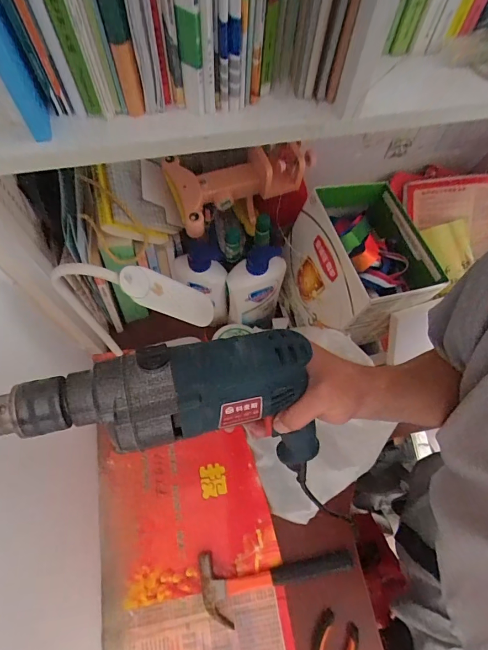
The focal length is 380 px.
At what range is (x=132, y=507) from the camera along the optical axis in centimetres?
62.4

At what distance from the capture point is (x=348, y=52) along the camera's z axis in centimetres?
29.8

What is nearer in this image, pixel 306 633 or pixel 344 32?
pixel 344 32

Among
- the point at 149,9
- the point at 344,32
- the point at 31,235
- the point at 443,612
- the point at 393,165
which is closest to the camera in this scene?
the point at 149,9

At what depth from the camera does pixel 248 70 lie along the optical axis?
306 millimetres

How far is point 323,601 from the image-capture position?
585 millimetres

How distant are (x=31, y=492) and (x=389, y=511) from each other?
44.02 inches

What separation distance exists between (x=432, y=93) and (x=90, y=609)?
81.0 cm

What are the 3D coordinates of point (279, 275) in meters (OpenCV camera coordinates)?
(0.058, -0.081, 0.606)

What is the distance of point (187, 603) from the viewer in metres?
0.578

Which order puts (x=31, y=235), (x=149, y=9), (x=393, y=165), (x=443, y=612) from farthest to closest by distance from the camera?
(x=393, y=165)
(x=443, y=612)
(x=31, y=235)
(x=149, y=9)

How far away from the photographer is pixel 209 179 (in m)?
0.590

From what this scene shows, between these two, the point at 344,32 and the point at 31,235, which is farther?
the point at 31,235

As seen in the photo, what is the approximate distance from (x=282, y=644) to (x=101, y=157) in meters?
0.689

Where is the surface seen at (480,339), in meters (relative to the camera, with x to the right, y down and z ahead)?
(0.232, 0.014, 0.367)

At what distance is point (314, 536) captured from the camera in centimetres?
60.7

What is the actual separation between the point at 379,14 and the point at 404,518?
2.364 ft

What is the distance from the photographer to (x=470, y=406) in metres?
0.366

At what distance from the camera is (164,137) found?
0.320 metres

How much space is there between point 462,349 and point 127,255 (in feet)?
1.521

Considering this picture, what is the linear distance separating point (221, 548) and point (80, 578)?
219mm

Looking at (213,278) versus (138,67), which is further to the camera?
(213,278)

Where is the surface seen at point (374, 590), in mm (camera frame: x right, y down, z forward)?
(284, 578, 815)
